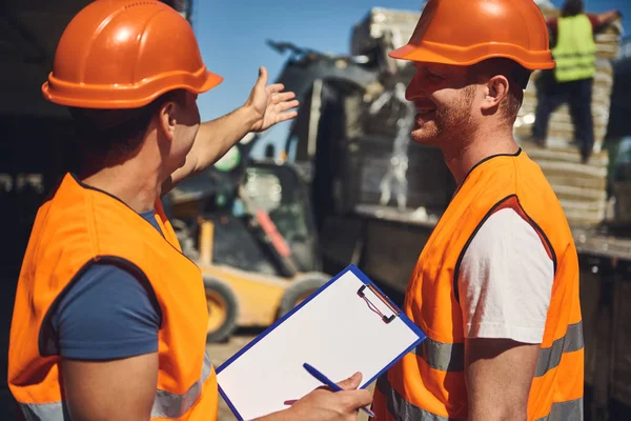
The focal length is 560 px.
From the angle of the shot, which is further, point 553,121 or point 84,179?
point 553,121

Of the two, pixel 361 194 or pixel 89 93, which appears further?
pixel 361 194

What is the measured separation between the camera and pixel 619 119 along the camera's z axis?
15891 millimetres

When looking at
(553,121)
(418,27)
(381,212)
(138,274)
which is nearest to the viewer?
(138,274)

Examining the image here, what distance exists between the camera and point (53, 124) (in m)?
8.97

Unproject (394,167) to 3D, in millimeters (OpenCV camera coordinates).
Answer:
(1254, -673, 8812)

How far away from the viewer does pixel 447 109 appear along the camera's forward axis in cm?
165

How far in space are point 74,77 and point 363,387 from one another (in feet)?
3.45

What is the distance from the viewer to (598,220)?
691 centimetres

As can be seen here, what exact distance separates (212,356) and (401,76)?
16.1 feet

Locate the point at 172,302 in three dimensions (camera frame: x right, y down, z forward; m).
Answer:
(-0.32, 0.21, 1.26)

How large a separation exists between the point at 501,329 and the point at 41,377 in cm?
106

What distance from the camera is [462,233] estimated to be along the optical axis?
1461 millimetres

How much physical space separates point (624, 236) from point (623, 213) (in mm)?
1388

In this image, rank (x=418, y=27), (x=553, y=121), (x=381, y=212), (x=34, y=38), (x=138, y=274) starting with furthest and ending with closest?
(x=381, y=212)
(x=553, y=121)
(x=34, y=38)
(x=418, y=27)
(x=138, y=274)

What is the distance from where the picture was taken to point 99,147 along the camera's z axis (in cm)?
133

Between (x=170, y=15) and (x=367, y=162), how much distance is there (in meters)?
7.61

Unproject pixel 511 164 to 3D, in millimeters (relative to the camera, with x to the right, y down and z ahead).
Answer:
(540, -126, 1537)

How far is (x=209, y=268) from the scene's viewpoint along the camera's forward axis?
7.11 meters

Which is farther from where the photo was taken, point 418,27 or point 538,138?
point 538,138

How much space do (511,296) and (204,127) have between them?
1387mm

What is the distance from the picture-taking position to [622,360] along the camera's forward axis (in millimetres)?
2980

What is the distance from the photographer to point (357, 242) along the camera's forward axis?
329 inches
